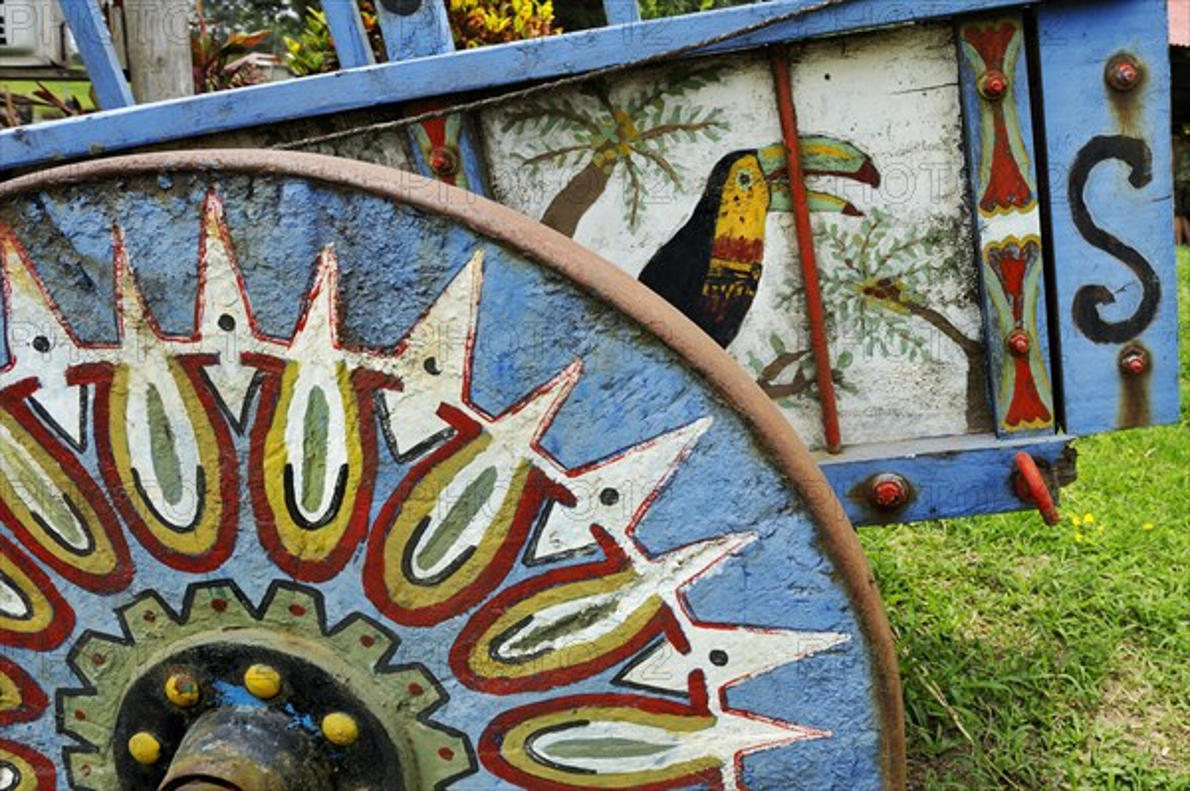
Which of the red painted stripe at (808, 250) and pixel (601, 524) is at the front, depth-wise?
Looks like pixel (601, 524).
Would the s-shaped black decoration at (1111, 242) be farther from the viewpoint than pixel (627, 449)?
Yes
How far is pixel (738, 217) away from the red painted stripe at (808, 250)?
The distance is about 8 cm.
How far is the wooden plank at (1008, 223) from me, looking through this camera?
Its depth is about 194 cm.
How far does the camera sit from pixel (738, 217)?
Roughly 197 cm from the viewpoint.
Tell me if pixel (433, 141) is nearer to the camera than 90 cm.
No
